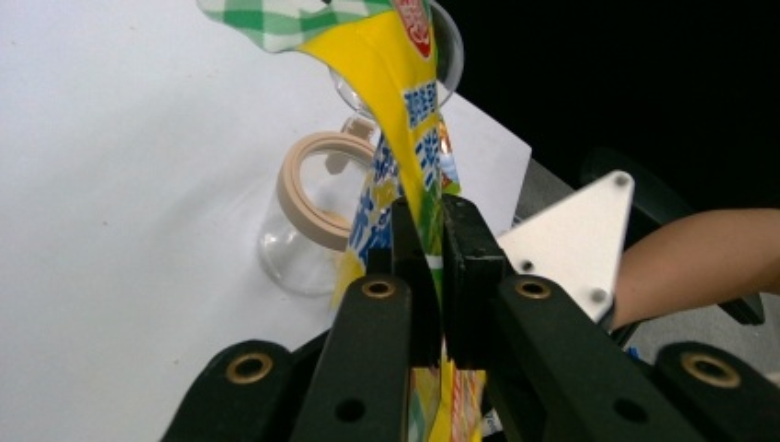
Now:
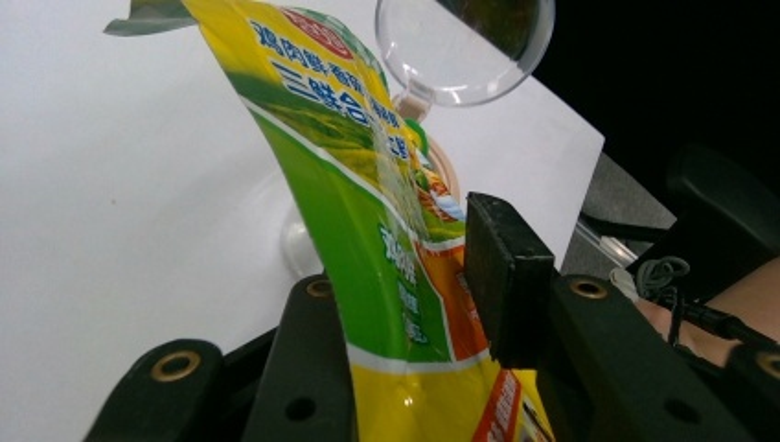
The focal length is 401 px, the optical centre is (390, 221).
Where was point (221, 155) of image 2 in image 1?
[198, 179]
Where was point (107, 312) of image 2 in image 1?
[108, 318]
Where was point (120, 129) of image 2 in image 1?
[106, 161]
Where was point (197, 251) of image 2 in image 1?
[184, 262]
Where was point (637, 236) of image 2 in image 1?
hidden
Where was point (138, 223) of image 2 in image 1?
[129, 241]
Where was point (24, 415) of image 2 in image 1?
[42, 410]
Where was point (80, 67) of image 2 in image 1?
[64, 109]
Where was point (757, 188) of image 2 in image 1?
[651, 180]
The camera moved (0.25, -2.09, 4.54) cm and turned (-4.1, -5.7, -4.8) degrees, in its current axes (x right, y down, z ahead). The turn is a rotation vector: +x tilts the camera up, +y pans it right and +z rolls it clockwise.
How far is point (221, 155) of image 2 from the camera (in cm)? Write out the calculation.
Match in image 1: (198, 179)
Lens distortion: small
With the camera's turn undone = (198, 179) rotated by (4.1, 5.7, 4.8) degrees = (248, 138)
Disparity in x = 248 - 221 = 27 px
Pixels from centre = 248 - 390 = -142 px
Depth = (focal length * move right - pixels from centre * move ahead) / disparity = (401 * 0.25 - (-142) * 4.54) / 27 = (100.25 - (-644.68)) / 27 = 744.93 / 27 = 27.6 cm
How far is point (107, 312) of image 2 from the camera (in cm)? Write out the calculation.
Match in image 1: (108, 318)
Lens distortion: small
With the camera's turn undone = (108, 318) rotated by (4.1, 5.7, 4.8) degrees = (161, 263)
Disparity in x = 161 - 107 = 54 px
Pixels from centre = 161 - 390 = -229 px
Depth = (focal length * move right - pixels from centre * move ahead) / disparity = (401 * 0.25 - (-229) * 4.54) / 54 = (100.25 - (-1039.66)) / 54 = 1139.91 / 54 = 21.1 cm
